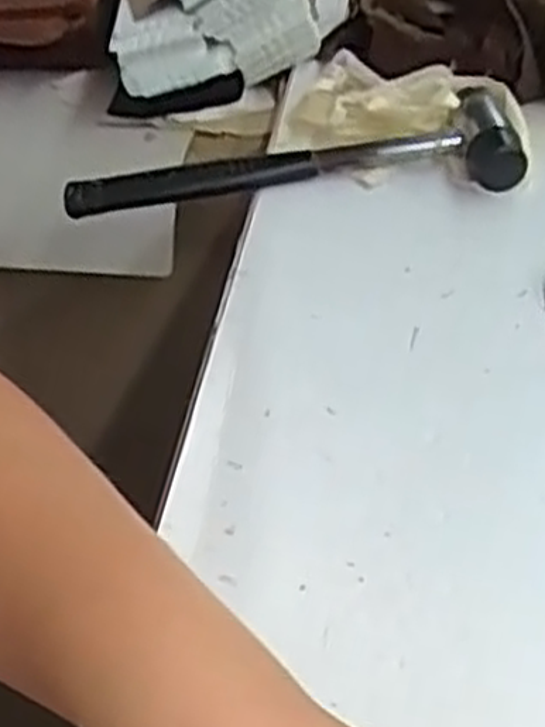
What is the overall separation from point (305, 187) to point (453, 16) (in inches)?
6.17

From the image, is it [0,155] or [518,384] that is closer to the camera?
[518,384]

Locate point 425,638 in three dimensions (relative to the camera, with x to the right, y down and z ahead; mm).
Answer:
(51, 91, 336)

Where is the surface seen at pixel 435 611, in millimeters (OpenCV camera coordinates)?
(56, 85, 348)

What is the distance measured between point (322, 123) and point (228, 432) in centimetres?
24.4

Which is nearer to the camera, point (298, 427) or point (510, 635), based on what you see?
point (510, 635)

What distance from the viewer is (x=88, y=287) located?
2.060 ft

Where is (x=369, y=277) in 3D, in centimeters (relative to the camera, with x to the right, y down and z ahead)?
(4.5, -3.9, 49.3)

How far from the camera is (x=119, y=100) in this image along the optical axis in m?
0.671

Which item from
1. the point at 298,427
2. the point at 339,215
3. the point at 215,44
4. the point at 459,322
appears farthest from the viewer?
the point at 215,44

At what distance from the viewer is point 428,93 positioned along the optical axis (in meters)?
0.552

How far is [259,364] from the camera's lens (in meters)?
0.445

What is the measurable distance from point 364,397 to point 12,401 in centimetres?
15.6

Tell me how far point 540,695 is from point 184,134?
17.22 inches

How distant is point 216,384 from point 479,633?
15.7cm

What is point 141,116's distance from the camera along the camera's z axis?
26.14 inches

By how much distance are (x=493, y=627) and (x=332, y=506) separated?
3.07 inches

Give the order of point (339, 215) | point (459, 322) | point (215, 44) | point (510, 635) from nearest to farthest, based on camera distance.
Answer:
point (510, 635) → point (459, 322) → point (339, 215) → point (215, 44)

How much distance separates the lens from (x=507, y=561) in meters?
0.360

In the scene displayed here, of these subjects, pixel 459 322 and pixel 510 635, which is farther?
pixel 459 322

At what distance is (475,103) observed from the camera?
1.836 ft

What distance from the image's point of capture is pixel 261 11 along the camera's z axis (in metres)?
0.635

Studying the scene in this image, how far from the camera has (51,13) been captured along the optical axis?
2.297ft
